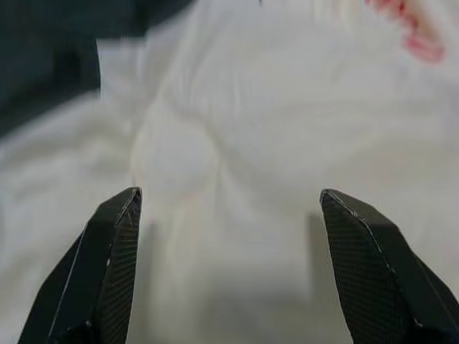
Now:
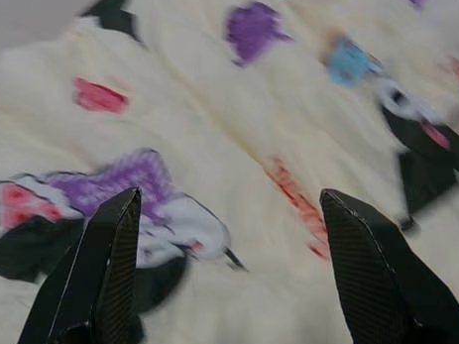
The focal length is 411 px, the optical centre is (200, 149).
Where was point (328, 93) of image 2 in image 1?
out of view
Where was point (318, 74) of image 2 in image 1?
out of view
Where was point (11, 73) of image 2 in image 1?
out of view
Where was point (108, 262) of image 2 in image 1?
on the gripper
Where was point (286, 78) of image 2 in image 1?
out of view
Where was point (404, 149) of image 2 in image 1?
out of view
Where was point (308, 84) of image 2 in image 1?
out of view
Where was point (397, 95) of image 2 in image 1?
out of view
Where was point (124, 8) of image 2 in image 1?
out of view
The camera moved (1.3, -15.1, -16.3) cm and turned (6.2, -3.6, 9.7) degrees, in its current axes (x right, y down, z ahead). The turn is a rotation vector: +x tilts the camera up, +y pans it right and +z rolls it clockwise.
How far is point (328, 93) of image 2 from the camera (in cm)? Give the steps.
Match in image 1: out of view, so can't triangulate
Depth by eye ≈ 49.9 cm
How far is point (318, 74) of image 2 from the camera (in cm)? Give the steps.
Match in image 1: out of view, so can't triangulate
Depth by eye ≈ 52.2 cm
